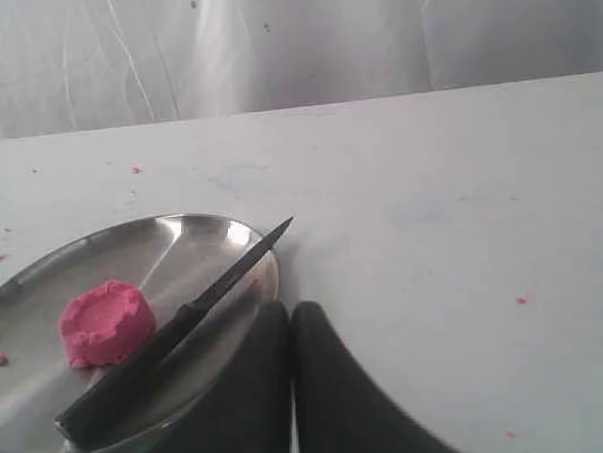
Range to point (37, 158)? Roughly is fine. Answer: 815 millimetres
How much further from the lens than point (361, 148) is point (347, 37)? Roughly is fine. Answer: 159 millimetres
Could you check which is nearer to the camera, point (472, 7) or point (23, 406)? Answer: point (23, 406)
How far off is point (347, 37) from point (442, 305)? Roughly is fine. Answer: 515 millimetres
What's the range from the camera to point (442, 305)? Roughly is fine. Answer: 403 millimetres
